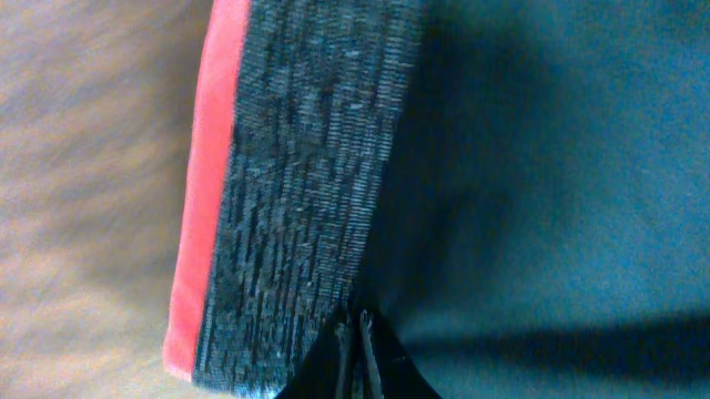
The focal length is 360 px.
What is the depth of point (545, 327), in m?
0.098
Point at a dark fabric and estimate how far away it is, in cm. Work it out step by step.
Position in the image: (331, 49)
Edges: (225, 181), (374, 205)
Span in pixels = √((374 - 225)² + (205 - 181)²) = 151 px
Physical span ≈ 3.7 cm
Distance = focal length · physical span / span in pixels = 360 · 3.7 / 151 = 8.8 cm
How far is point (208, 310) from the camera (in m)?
0.093
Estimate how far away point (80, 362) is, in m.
0.107
